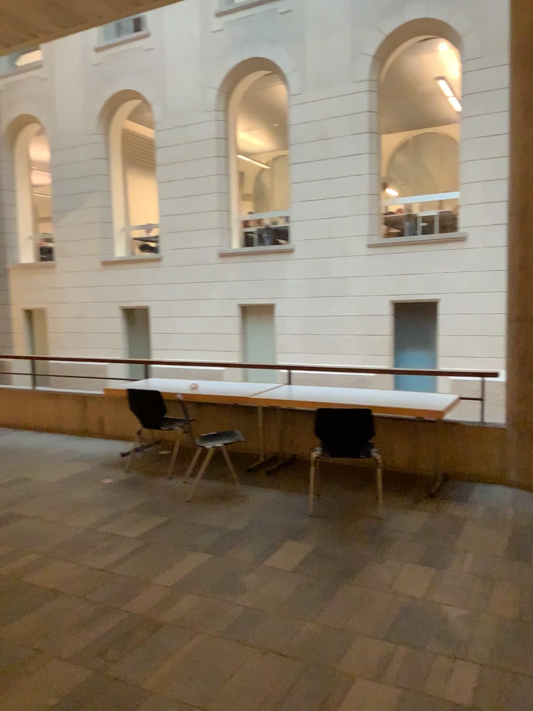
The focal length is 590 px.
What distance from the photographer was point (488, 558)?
3.57 meters

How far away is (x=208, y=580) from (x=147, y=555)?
54 centimetres

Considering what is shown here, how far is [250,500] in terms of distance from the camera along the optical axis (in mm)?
4719

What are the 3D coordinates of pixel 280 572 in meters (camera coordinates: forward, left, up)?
(3.44, -0.07, -1.28)

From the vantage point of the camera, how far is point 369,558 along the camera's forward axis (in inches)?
141

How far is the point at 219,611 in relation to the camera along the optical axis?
3021 mm

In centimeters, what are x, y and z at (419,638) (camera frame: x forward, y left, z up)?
(274, -70, -132)

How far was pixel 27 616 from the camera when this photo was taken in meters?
3.00

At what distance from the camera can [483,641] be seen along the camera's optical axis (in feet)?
8.90

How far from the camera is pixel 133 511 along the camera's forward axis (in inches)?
177

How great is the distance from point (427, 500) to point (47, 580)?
2.79 meters

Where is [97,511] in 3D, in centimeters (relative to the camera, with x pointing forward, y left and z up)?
(449, 130, -120)

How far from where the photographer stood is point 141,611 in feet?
9.94

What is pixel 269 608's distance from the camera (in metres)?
3.04
